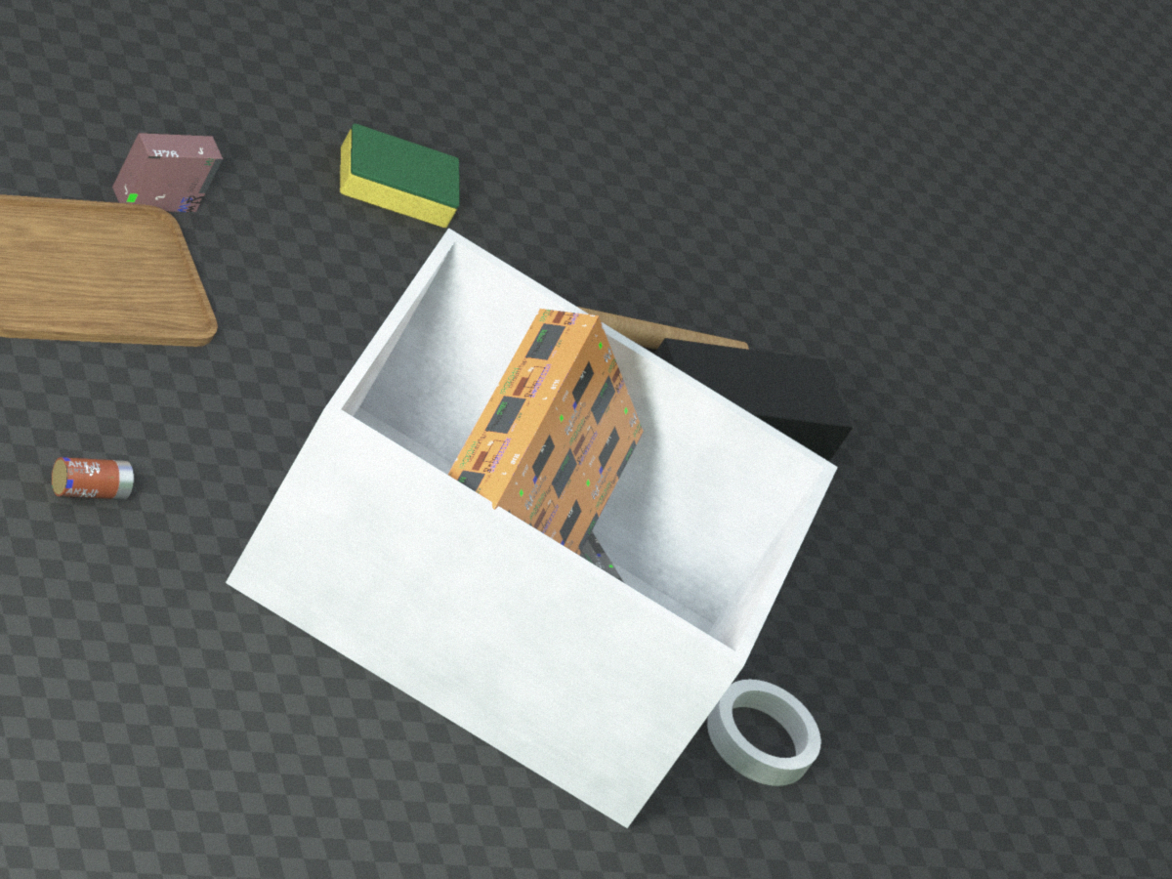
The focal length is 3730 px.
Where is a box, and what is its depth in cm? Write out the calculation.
Pixel: (168, 171)
Edges: (120, 170), (214, 174)
Size in pixels = √((214 - 120)² + (174 - 170)²) = 94 px
Real size ≈ 8.6 cm
Depth = focal length × real size / size in pixels = 3730 × 8.6 / 94 = 341.3 cm
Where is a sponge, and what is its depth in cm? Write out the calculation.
Pixel: (399, 176)
Edges: (341, 156), (459, 195)
Size in pixels = √((459 - 341)² + (195 - 156)²) = 124 px
Real size ≈ 12.1 cm
Depth = focal length × real size / size in pixels = 3730 × 12.1 / 124 = 364.0 cm
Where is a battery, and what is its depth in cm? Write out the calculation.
Pixel: (92, 478)
Edges: (52, 476), (133, 480)
Size in pixels = √((133 - 52)² + (480 - 476)²) = 81 px
Real size ≈ 6.8 cm
Depth = focal length × real size / size in pixels = 3730 × 6.8 / 81 = 313.1 cm
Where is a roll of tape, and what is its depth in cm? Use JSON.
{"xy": [749, 754], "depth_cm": 326.8}
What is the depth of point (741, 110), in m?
4.00
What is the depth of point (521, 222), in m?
3.69
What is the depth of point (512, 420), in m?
3.10
